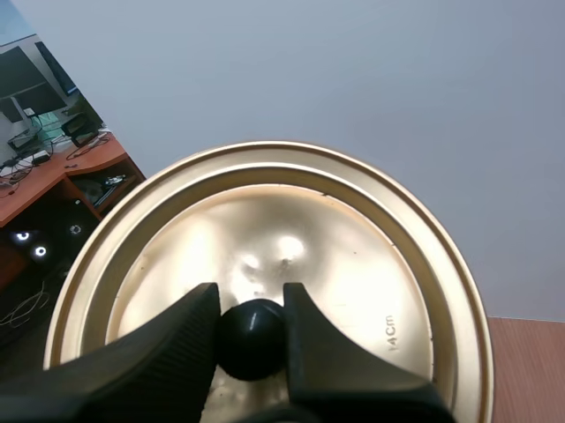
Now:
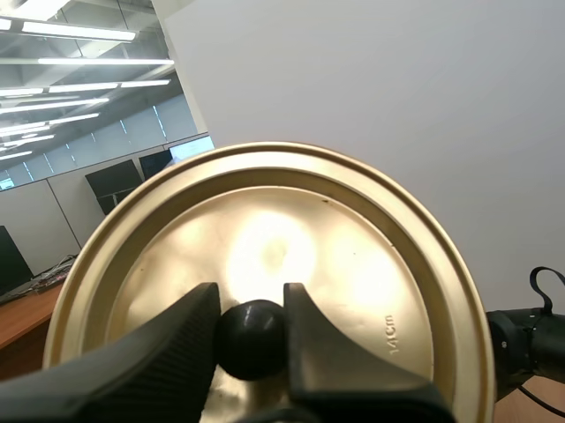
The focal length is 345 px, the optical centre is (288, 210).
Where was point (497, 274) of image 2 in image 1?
[509, 221]
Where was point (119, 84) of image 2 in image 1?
out of view
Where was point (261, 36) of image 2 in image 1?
out of view
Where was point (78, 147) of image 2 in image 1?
out of view
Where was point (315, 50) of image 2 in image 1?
out of view
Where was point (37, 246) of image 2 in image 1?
out of view
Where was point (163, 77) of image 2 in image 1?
out of view
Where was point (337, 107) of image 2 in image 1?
out of view
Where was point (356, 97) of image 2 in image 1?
out of view
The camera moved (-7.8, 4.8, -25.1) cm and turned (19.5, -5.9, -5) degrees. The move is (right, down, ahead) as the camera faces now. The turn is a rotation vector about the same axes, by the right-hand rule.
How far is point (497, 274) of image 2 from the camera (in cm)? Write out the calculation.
Match in image 1: (509, 221)
Lens distortion: small
Corrected for the turn = (509, 221) rotated by (-19.5, 5.9, 5) degrees = (578, 376)
Shift in y = 376 - 274 = 102 px
Pixels from centre = 376 - 210 = 166 px
Depth = (focal length * move down - pixels from centre * move ahead) / shift = (345 * 4.8 - 166 * (-25.1)) / 102 = (1656 - (-4166.6)) / 102 = 5822.6 / 102 = 57.1 cm
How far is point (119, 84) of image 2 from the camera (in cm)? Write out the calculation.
Match in image 1: out of view, so can't triangulate
Depth by eye ~ 432.4 cm
